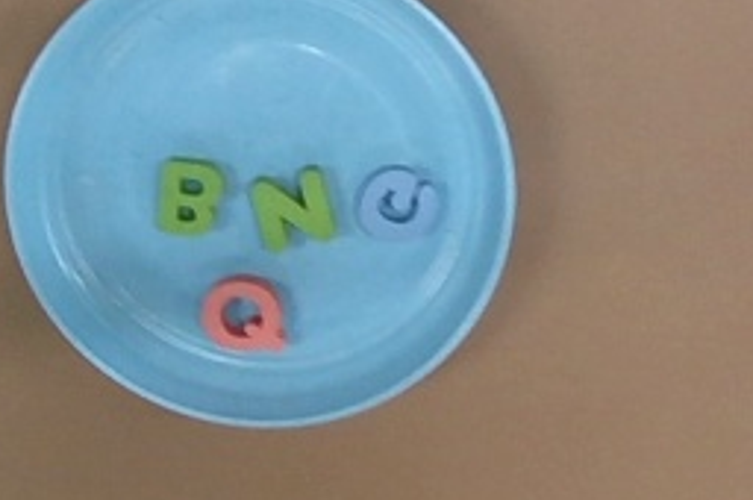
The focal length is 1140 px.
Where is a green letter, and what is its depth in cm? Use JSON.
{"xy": [313, 213], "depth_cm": 46.6}
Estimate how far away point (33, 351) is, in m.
0.484
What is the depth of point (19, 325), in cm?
48.0
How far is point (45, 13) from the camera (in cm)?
44.8
